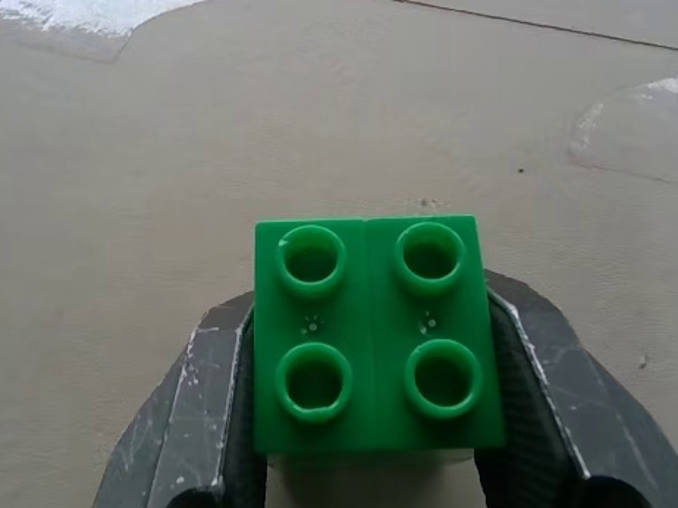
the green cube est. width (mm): 31
